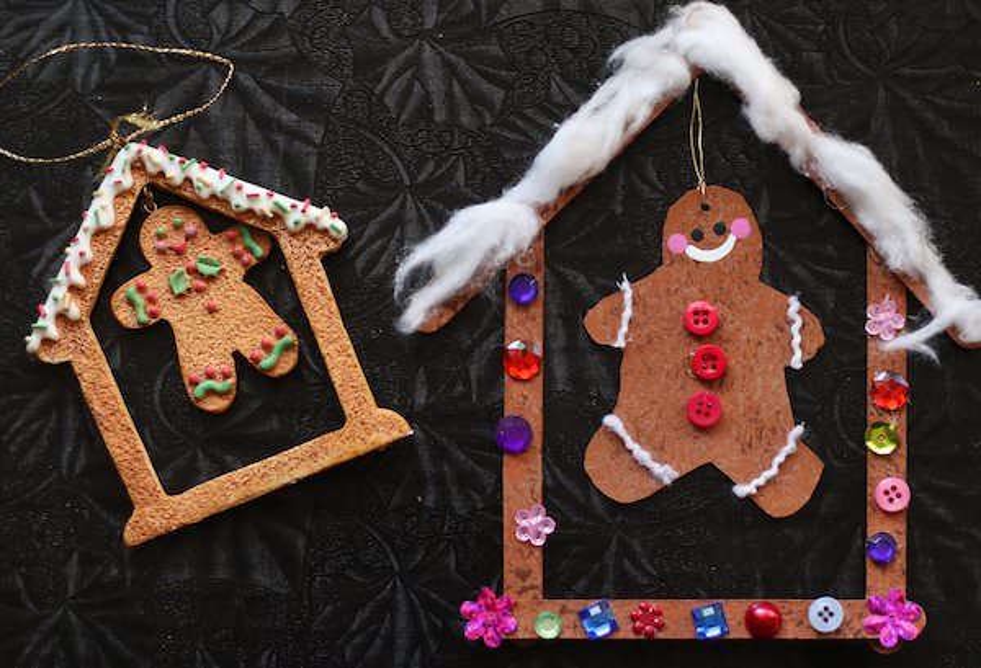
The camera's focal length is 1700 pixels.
Give your best guess for how wide the craft gingerbread house ornament at (206, 324) is. (in cm)
7.6 cm.

What is the true length of the white yarn trim at (625, 312), not its size in pixels in cm?
1.8 cm.

The white yarn trim at (625, 312) and the gold string hanger at (697, 139): distance in cm?
4.8 cm.

